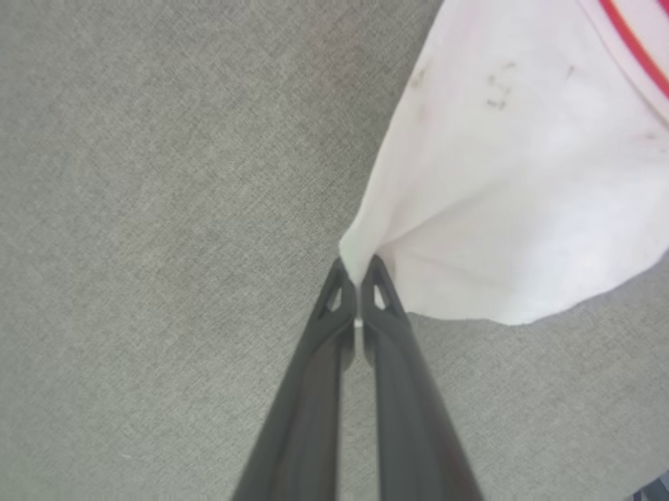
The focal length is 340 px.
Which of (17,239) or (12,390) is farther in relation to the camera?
(12,390)

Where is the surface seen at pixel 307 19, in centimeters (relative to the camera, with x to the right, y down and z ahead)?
(-1.1, -9.2, 13.2)

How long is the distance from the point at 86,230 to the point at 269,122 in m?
0.108

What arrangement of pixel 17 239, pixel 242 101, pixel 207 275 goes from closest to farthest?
pixel 242 101 → pixel 207 275 → pixel 17 239

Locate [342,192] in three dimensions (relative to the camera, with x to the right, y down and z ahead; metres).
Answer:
(0.003, -0.025, 0.143)

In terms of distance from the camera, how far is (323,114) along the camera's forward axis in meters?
0.138

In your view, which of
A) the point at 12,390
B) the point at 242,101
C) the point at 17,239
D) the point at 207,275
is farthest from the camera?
the point at 12,390

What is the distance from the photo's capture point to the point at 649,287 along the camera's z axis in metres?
0.130

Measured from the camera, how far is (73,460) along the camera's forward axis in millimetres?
219

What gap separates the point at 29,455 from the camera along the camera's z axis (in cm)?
23.0

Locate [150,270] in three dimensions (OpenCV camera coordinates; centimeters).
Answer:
(-8.7, 0.9, 17.3)

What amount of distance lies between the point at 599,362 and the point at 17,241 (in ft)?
0.976

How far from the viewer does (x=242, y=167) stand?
151 mm

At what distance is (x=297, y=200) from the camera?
0.149 m

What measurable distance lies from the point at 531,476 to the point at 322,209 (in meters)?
0.175

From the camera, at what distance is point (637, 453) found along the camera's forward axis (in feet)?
0.513

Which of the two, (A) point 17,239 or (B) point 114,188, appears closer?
(B) point 114,188

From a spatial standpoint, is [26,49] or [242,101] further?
[26,49]

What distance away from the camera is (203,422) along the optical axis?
18.8 cm

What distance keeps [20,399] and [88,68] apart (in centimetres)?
19.8

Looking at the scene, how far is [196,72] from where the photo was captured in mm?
147

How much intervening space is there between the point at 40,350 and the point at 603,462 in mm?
310

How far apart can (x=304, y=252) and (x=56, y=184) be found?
5.11 inches
